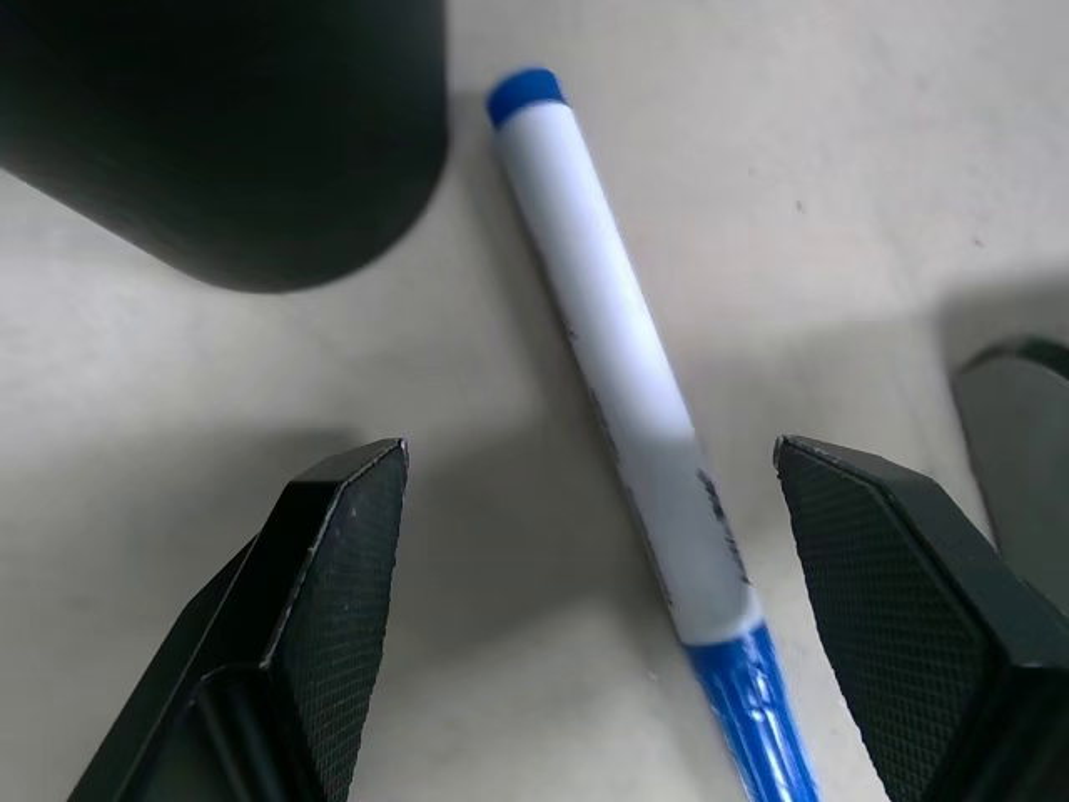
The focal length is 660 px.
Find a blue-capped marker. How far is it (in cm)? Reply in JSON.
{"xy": [628, 418], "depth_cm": 10.3}
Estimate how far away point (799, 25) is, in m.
0.126
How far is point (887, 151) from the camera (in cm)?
12.4
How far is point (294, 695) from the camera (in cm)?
6.1
